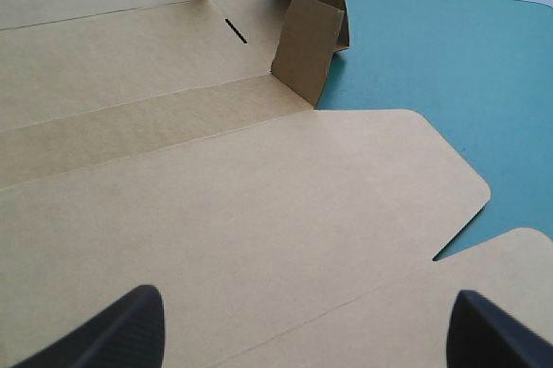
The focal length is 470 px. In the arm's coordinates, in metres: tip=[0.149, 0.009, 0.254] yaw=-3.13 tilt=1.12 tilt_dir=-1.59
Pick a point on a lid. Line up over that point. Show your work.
Lid: at (284, 210)
Spot straight below the gripper: below the image
Error right in the image ≈ -0.005 m
Error up in the image ≈ 0.189 m
Image right, in the arm's axes = (cos(yaw), sin(yaw)) = (cos(-3.13), sin(-3.13)) = (-1.000, -0.012)
Image up, in the arm's axes = (-sin(yaw), cos(yaw)) = (0.012, -1.000)
Move = error right × image right + error up × image up = -0.005 × (-1.000, -0.012) + 0.189 × (0.012, -1.000) = (0.007, -0.189) m
Goal = tip + move = (0.149, 0.009) + (0.007, -0.189) = (0.156, -0.180) m
Distance to move = √(0.007² + (-0.189)²) = 0.189 m
Lined up before the move (within 0.02 m)? 0.189 ≥ 0.02, so no
